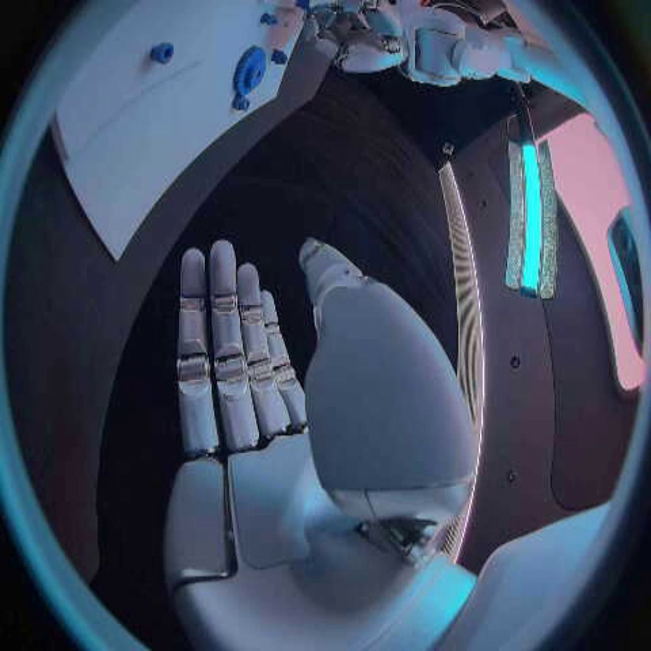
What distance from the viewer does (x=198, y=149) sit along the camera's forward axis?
166 millimetres

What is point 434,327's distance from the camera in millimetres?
971

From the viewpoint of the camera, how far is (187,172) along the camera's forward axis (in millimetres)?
174
